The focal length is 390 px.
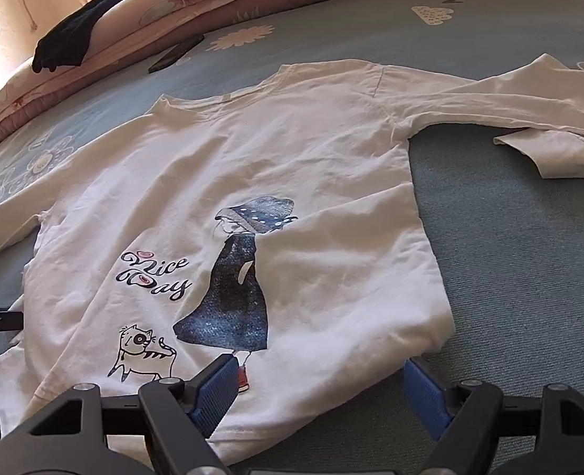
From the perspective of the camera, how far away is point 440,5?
2.038 ft

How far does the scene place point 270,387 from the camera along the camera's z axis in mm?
192

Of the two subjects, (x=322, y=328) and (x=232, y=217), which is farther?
(x=232, y=217)

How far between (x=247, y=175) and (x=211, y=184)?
36 millimetres

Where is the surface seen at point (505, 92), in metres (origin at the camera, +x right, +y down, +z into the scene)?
(0.196, -0.142, 0.314)

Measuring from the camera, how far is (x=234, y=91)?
1.768 ft

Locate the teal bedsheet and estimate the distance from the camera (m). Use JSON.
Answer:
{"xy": [521, 279], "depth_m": 0.206}

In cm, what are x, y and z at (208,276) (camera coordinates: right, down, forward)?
(-5.9, 2.7, 27.3)

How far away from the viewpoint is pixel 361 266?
23.8 centimetres

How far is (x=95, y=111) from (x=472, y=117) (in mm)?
745

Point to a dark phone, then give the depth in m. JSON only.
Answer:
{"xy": [176, 54], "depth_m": 0.836}

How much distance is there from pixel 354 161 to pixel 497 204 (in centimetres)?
12.3

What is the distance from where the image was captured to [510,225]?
0.234 meters

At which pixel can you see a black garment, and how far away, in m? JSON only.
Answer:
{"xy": [83, 24], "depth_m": 0.870}

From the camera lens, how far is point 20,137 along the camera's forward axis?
3.064ft

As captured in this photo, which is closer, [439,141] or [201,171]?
[439,141]

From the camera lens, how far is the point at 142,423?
8.4 cm

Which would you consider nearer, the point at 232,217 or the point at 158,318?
the point at 158,318

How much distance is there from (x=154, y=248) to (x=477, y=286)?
25.8cm

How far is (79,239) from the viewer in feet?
1.117
